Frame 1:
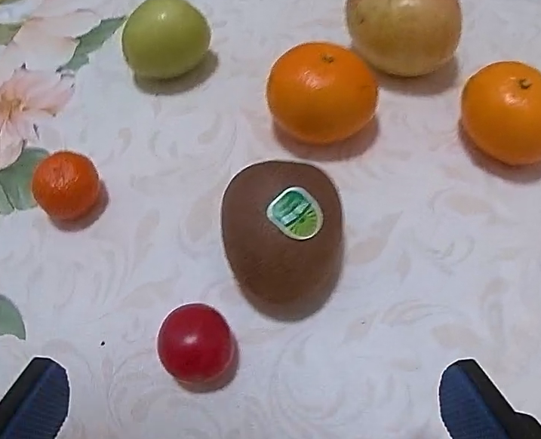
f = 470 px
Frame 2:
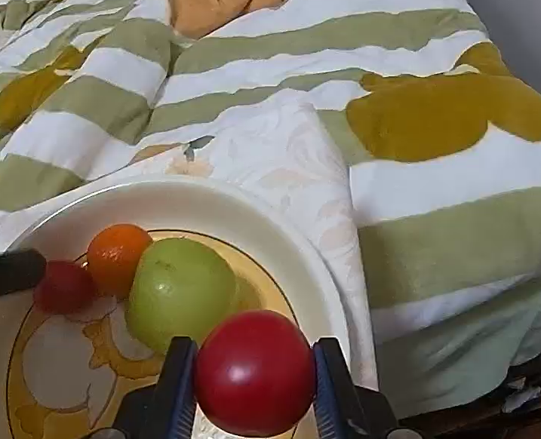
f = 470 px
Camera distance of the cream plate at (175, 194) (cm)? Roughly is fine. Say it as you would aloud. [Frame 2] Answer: twenty-four centimetres
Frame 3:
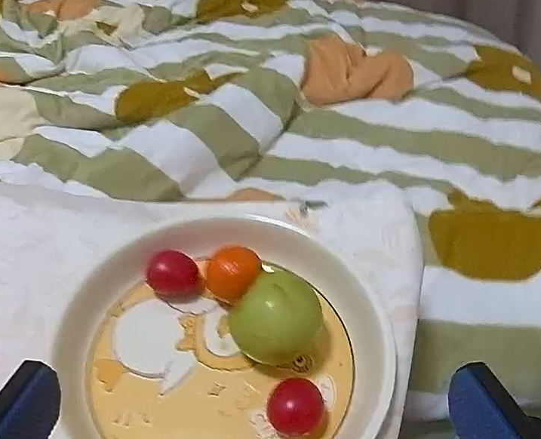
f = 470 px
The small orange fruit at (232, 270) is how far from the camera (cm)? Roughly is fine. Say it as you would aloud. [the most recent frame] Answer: twenty-eight centimetres
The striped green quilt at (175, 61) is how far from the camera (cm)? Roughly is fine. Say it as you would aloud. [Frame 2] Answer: sixty-seven centimetres
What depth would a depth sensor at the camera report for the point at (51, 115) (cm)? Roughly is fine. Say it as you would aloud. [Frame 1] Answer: twenty-eight centimetres
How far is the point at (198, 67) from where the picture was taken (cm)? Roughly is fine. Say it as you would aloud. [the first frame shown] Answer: twenty-nine centimetres
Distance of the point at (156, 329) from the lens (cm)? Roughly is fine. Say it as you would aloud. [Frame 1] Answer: twenty centimetres
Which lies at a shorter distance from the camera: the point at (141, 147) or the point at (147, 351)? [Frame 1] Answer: the point at (147, 351)
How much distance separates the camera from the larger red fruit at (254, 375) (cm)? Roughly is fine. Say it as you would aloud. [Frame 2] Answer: ten centimetres
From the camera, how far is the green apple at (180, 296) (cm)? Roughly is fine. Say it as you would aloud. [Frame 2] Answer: eighteen centimetres
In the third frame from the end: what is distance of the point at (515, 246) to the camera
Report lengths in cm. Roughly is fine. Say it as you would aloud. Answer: twenty-one centimetres
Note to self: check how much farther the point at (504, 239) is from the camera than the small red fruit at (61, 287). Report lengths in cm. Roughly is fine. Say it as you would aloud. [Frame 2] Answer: fifteen centimetres
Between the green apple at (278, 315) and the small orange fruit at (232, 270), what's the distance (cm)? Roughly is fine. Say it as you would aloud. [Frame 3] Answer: five centimetres
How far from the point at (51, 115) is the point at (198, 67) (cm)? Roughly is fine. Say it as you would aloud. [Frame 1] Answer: ten centimetres
